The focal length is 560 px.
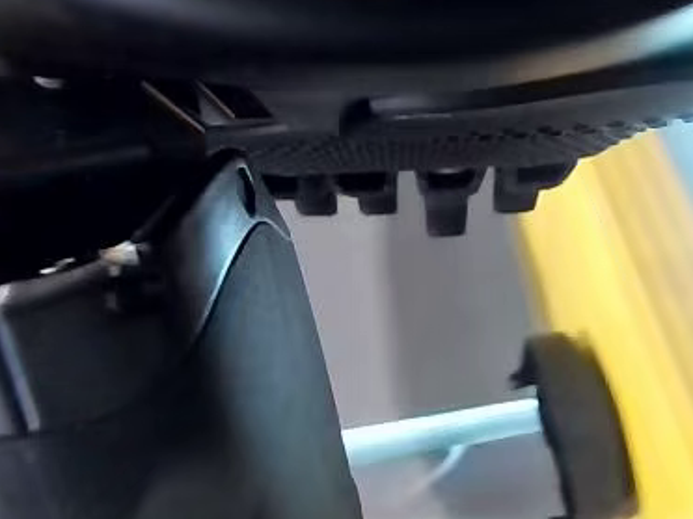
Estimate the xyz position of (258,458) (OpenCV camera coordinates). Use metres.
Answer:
(-0.009, 0.021, 0.060)

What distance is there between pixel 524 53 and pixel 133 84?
3.6cm

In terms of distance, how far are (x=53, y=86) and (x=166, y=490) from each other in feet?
0.132

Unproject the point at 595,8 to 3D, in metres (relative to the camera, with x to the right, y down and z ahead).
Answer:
(0.020, -0.020, 0.046)

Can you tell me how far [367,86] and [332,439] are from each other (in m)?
0.061

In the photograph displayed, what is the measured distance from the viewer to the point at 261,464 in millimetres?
61

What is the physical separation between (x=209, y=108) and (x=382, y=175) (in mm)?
47

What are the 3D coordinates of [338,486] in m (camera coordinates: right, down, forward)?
(-0.001, 0.037, 0.092)

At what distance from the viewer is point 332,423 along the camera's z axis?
0.095 m

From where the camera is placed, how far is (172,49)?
50mm

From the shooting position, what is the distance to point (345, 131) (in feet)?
0.213

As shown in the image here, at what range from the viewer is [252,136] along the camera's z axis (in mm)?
62

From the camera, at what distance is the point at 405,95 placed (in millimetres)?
56

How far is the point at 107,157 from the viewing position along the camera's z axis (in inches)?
2.09

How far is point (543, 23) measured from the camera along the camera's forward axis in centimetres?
4.7

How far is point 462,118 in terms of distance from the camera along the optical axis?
0.208 ft

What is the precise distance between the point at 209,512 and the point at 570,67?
0.180 feet
